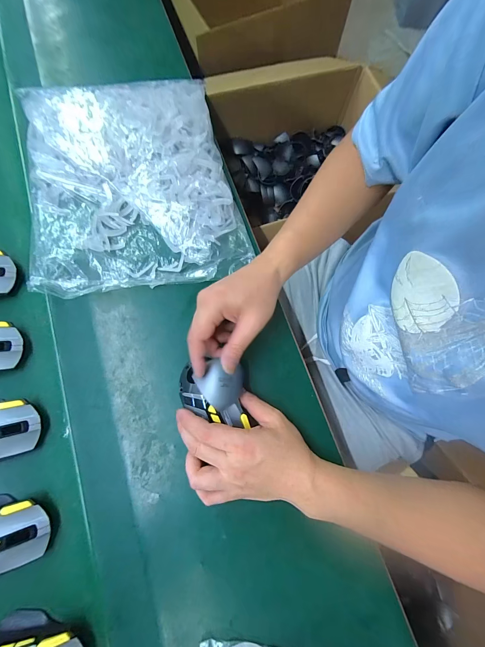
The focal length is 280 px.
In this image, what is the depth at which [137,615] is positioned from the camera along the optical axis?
0.295m

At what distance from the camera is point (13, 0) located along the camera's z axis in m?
0.561

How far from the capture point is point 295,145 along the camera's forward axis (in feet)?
2.516

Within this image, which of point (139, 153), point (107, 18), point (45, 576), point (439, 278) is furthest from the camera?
point (107, 18)

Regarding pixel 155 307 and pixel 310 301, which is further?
pixel 310 301

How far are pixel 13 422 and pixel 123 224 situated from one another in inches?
11.38

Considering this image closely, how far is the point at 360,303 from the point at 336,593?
329mm

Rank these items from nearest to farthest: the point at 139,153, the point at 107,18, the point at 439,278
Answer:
the point at 439,278
the point at 139,153
the point at 107,18

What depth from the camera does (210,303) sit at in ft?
1.006

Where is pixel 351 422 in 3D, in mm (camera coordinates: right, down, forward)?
(177, 160, 453)

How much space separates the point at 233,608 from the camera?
300mm

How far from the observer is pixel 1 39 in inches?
21.54

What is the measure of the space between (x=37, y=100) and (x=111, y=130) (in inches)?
5.17

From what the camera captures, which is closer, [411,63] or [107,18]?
[411,63]

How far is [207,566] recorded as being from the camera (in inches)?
12.21

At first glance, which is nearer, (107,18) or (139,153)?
(139,153)

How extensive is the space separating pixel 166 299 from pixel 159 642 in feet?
1.229

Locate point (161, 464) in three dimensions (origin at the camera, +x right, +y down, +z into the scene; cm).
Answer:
(-9.7, 16.7, 33.3)

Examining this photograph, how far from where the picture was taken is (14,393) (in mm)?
354

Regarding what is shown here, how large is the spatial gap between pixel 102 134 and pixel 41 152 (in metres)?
0.095

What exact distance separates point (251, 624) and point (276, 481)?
15.8 cm

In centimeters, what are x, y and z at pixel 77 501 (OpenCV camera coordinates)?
(-19.2, 20.8, 32.7)

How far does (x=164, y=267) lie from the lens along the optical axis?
0.399 meters
